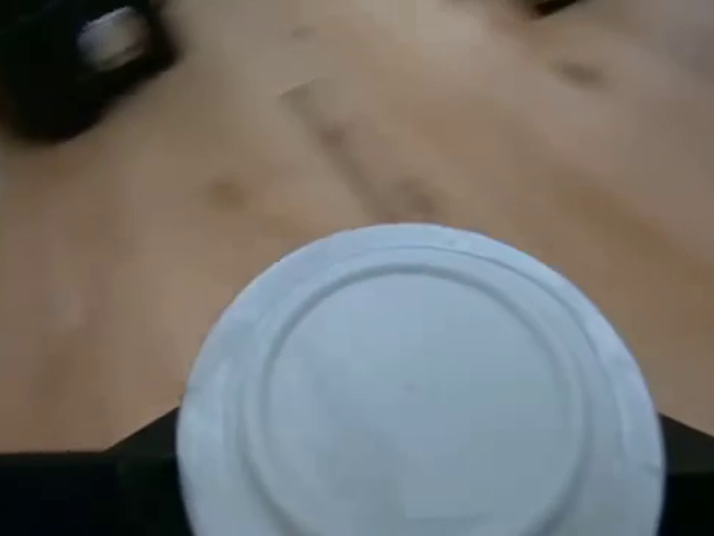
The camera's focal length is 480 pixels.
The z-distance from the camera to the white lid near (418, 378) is 5.6 centimetres.
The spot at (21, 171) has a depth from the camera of 24.1 centimetres.
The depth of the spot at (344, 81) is 25.0 centimetres.
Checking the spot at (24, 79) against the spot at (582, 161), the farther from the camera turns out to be the spot at (24, 79).
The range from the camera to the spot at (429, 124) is 22.3 centimetres.
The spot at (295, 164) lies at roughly 21.8 centimetres from the camera.
